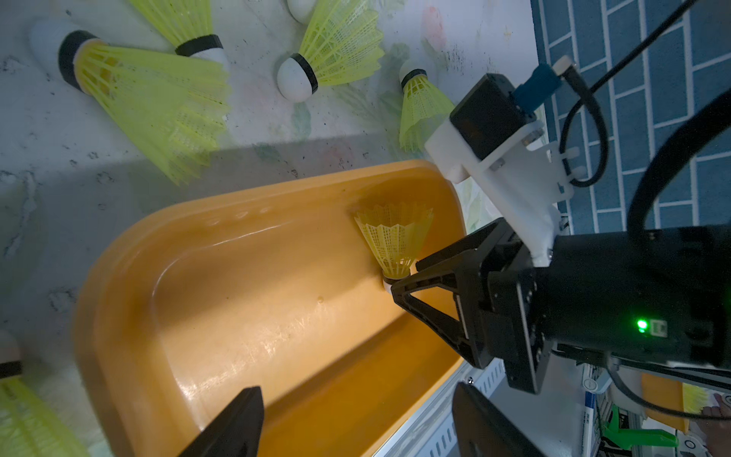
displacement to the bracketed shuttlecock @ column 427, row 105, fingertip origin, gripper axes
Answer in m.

0.065 m to the right; 0.087 m up; 0.203 m forward

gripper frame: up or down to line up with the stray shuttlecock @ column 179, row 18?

up

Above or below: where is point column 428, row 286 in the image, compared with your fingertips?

above

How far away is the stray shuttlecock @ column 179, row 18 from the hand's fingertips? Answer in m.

0.196 m

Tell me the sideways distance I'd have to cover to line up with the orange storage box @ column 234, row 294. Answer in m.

0.085 m to the left

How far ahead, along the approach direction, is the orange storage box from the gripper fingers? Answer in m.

0.080 m

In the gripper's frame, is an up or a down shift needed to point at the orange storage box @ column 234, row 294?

down

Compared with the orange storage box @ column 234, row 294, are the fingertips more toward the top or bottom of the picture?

bottom

